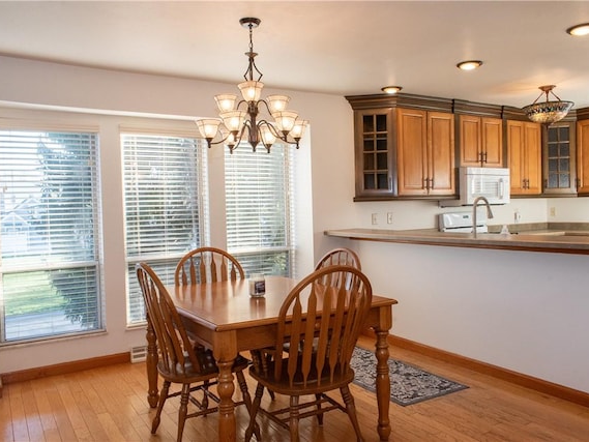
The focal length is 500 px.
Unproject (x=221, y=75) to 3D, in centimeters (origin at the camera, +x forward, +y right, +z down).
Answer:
(399, -58, -116)

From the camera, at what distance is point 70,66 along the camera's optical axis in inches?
144

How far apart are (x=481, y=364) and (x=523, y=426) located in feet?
2.80

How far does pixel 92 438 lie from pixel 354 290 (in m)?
1.66

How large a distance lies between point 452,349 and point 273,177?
7.21 ft

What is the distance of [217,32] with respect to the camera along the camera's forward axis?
3.00 meters

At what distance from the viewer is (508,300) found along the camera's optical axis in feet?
10.9

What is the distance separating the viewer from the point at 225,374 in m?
2.16

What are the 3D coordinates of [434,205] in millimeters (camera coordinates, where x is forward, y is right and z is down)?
(5495, 1542, -171)

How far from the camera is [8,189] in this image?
3637 millimetres

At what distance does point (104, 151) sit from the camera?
3.93 meters

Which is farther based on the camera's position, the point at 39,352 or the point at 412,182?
the point at 412,182

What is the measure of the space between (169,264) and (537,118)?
11.1ft

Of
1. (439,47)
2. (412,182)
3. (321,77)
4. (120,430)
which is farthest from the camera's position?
(412,182)

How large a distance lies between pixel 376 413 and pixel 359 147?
2695 mm

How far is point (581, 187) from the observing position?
5.76 m

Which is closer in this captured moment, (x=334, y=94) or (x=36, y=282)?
(x=36, y=282)

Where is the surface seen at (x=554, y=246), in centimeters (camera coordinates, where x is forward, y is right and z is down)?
(285, 150, 15)

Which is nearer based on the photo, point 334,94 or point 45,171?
point 45,171

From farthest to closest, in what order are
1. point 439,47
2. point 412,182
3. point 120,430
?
1. point 412,182
2. point 439,47
3. point 120,430

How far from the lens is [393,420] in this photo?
281 cm

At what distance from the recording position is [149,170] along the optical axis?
4144mm

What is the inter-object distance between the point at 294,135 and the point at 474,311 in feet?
6.13
